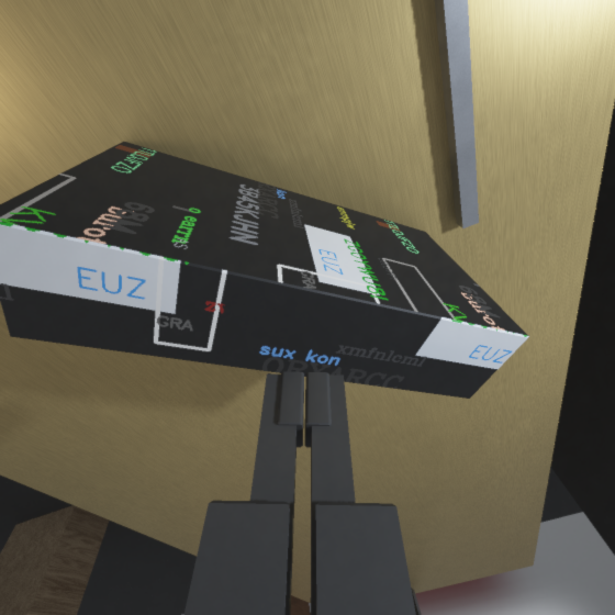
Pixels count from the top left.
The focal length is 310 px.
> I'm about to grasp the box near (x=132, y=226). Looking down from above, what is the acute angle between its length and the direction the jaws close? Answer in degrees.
17°
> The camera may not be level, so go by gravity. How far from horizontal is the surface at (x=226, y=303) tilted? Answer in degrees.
0°
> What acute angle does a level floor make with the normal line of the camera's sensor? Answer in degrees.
52°
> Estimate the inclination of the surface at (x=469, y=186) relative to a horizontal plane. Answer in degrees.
0°
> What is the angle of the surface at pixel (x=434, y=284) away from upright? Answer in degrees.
0°
